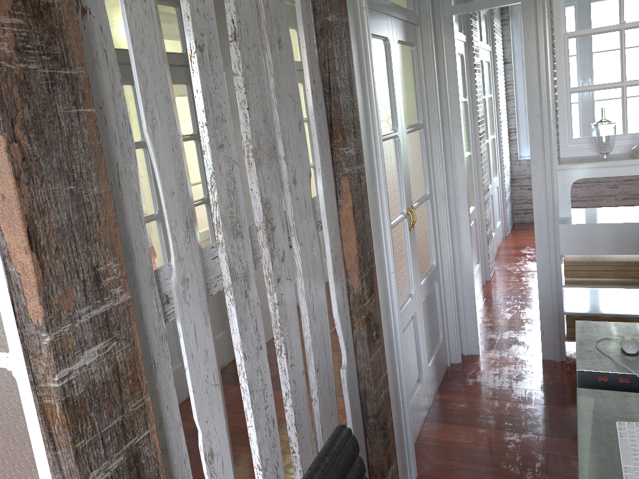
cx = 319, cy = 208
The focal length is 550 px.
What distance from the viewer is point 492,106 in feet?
19.6

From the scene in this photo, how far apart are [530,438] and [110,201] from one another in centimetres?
248

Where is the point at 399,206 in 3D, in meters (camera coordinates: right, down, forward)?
(0.40, -0.01, 2.73)

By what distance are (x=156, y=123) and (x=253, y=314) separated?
0.57 m

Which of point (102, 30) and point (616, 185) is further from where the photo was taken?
point (616, 185)

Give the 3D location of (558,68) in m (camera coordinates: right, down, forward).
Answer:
(1.46, -0.85, 3.36)

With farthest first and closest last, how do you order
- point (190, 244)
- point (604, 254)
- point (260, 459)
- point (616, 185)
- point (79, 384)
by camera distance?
point (616, 185) → point (604, 254) → point (260, 459) → point (190, 244) → point (79, 384)

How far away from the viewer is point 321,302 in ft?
5.99

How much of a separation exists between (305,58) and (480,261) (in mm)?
3429

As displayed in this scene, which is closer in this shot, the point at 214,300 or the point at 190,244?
the point at 190,244

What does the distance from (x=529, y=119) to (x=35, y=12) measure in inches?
113

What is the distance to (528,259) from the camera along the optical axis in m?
5.45

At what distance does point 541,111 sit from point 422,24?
0.84 metres

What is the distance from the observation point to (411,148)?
2.97 m

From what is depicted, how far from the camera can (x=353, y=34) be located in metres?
2.07

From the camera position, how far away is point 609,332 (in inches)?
81.1

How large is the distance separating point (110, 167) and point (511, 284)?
4.39 metres

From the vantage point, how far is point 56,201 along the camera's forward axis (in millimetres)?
859

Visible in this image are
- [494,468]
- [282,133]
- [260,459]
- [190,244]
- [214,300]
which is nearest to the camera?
[190,244]

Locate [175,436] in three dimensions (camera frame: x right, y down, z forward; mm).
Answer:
(-298, 472, 1145)

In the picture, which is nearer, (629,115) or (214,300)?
(629,115)

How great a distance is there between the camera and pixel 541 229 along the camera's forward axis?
3274mm

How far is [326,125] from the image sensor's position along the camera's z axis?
1916mm
